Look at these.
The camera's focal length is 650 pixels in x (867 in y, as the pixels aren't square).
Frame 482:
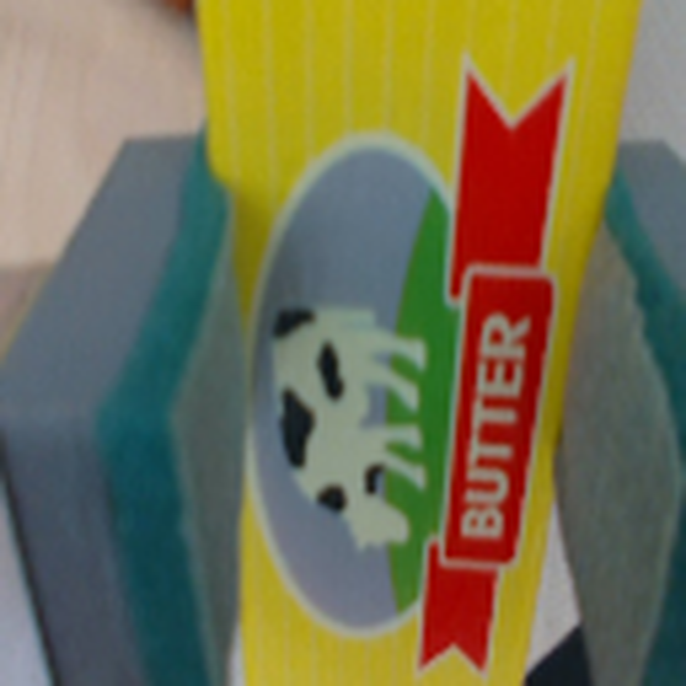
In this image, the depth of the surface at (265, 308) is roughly 3.1 in.
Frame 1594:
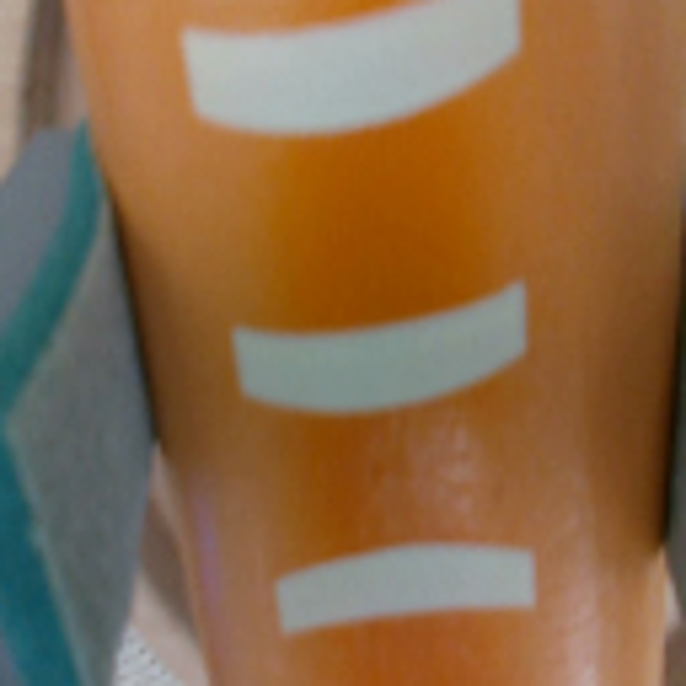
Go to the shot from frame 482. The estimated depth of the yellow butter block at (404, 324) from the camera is 3.1 in.
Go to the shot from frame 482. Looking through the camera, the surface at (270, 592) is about 3.7 in away.
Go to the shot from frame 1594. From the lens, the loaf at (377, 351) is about 2.2 in away.
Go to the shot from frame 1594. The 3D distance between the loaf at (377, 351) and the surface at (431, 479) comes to 0.4 in.
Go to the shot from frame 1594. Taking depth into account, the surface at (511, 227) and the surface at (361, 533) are 1.0 in apart.
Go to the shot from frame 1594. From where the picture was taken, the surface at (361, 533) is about 2.5 in away.
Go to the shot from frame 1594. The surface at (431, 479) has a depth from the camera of 2.4 in.
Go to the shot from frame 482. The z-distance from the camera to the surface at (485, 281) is 3.1 in.
